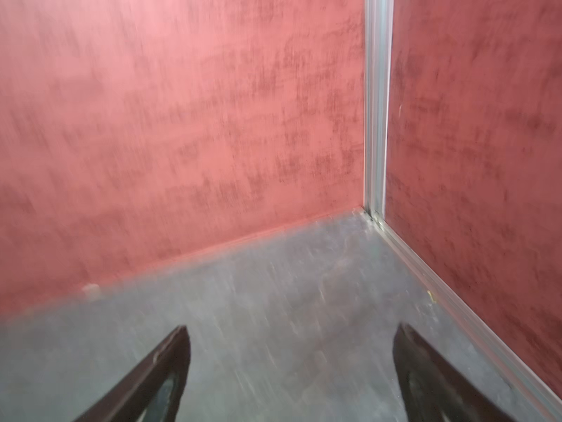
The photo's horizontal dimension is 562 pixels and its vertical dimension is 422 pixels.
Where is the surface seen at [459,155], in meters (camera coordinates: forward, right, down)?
(0.307, 0.238, -0.070)

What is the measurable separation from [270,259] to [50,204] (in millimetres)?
384

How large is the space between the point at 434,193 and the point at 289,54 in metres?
0.31

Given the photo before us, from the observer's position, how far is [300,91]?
16.13 inches

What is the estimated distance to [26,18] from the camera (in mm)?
295

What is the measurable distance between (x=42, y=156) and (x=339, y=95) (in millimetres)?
491

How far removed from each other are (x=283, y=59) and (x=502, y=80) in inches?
11.29

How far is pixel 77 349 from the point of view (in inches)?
15.31

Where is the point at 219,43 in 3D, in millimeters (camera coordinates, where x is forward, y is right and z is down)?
(350, -92, -234)

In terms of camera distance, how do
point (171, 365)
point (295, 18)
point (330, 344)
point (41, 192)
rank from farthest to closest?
point (41, 192) > point (295, 18) > point (330, 344) > point (171, 365)

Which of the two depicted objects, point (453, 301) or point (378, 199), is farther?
point (378, 199)

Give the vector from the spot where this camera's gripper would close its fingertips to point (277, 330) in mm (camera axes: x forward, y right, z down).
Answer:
(247, -6, 111)

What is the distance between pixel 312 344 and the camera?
1.043 ft

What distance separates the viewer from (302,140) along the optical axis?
454 mm

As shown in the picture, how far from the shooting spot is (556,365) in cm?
25.6

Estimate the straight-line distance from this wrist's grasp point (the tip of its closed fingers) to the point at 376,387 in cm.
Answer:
24.3

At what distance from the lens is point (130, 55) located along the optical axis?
334mm

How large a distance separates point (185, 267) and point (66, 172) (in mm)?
245

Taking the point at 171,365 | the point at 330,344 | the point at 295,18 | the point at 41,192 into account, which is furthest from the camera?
the point at 41,192

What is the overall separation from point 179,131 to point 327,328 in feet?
1.21

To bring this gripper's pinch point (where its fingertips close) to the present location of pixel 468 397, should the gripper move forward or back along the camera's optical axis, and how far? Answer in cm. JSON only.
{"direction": "back", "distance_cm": 3.6}

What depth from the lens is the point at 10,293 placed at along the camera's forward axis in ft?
1.58

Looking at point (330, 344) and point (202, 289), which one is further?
point (202, 289)

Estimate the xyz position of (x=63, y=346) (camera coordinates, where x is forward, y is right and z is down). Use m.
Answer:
(0.399, -0.350, 0.204)

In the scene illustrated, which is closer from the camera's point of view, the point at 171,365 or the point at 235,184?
the point at 171,365

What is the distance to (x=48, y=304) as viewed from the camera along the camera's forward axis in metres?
0.49

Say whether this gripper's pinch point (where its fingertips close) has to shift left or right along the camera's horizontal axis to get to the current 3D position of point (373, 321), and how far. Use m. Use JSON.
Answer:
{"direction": "right", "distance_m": 0.125}
